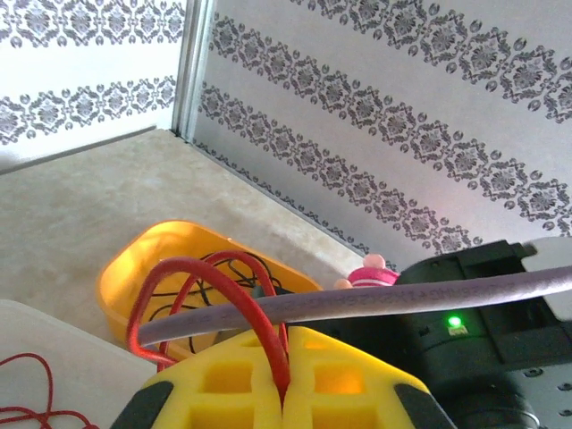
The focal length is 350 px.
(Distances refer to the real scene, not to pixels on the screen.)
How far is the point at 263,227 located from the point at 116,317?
304 millimetres

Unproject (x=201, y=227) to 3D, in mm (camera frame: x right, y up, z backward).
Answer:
(-100, -13, -450)

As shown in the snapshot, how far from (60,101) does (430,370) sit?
0.612 metres

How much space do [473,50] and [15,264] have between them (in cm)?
64.2

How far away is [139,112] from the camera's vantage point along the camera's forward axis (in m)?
0.684

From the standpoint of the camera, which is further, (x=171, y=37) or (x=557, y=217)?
(x=171, y=37)

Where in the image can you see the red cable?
[214, 278]

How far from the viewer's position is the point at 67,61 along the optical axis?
0.512 metres

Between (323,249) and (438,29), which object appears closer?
(438,29)

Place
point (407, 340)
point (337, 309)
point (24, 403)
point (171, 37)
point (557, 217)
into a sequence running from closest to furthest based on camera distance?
point (337, 309) < point (407, 340) < point (24, 403) < point (557, 217) < point (171, 37)

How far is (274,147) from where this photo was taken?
2.313 feet

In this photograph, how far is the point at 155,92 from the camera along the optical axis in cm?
68.9

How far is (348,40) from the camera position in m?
0.551

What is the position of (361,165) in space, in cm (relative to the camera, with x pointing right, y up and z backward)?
(14.5, 9.2, -62.8)

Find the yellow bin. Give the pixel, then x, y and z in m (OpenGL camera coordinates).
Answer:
(135, 267), at (-0.174, -0.060, -0.421)

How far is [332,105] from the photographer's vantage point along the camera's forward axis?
0.610 metres

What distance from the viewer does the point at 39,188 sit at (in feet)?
1.661

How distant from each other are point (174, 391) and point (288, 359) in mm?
23

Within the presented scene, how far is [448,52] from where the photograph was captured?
48.9 cm
